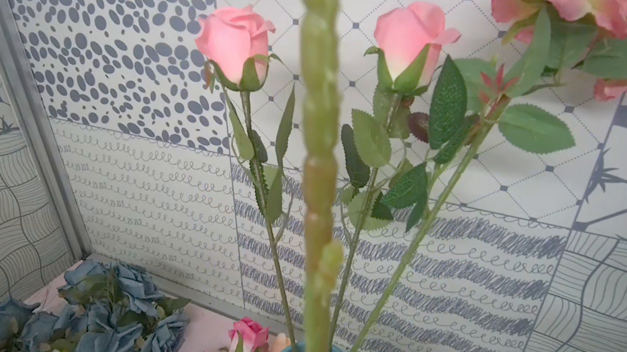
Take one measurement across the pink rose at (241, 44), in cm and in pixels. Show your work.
Actual size ≈ 5.2 cm
Edge pixels: (199, 36), (268, 49)
Apparent size = √((268 − 199)² + (49 − 36)²) = 70 px
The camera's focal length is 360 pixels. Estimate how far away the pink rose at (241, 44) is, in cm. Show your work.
Depth = focal length × actual size ÷ apparent size = 360 × 5.2 ÷ 70 = 26.7 cm
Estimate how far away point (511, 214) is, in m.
0.39
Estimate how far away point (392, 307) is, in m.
0.50
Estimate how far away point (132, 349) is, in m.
0.52
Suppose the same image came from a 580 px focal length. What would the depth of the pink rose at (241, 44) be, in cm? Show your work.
Depth = focal length × actual size ÷ apparent size = 580 × 5.2 ÷ 70 = 43.1 cm
